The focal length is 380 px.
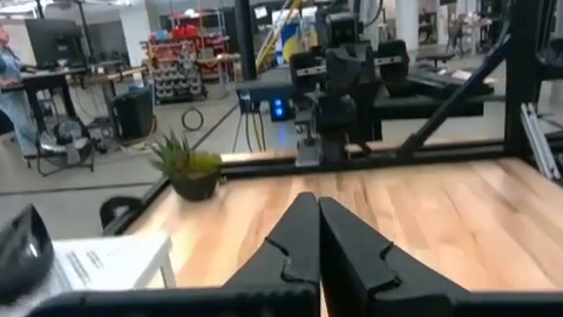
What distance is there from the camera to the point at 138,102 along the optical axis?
4.329 metres

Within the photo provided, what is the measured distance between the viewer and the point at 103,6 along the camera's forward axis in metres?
4.642

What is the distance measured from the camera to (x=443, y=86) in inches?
42.38

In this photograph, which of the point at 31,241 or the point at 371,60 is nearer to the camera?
the point at 31,241

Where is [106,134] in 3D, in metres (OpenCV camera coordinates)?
(-1.925, -0.267, 4.183)

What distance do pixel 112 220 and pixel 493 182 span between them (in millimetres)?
694

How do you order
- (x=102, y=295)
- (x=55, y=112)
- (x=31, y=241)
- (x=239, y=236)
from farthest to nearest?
(x=55, y=112) > (x=239, y=236) > (x=31, y=241) > (x=102, y=295)

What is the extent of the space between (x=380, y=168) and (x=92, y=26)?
192.28 inches

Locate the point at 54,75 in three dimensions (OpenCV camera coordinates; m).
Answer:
(-2.281, -0.833, 3.800)

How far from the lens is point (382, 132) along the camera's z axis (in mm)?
1148

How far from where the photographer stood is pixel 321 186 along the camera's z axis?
0.763 metres

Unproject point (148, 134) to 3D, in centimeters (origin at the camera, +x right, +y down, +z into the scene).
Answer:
(-151.3, -27.7, 433.7)

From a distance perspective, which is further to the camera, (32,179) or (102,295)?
(32,179)

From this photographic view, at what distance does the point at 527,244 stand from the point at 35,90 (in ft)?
14.090

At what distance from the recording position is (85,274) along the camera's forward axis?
0.264 meters

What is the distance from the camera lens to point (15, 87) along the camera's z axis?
3.641 metres

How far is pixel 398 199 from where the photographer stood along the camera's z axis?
675 millimetres

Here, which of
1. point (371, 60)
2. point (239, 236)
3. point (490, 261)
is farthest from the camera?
point (239, 236)

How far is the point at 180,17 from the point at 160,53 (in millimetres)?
526

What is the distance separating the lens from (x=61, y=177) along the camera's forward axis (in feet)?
10.937

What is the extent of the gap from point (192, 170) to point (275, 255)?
72.5 cm

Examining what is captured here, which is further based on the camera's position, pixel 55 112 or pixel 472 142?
pixel 55 112

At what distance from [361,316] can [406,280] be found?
10 millimetres
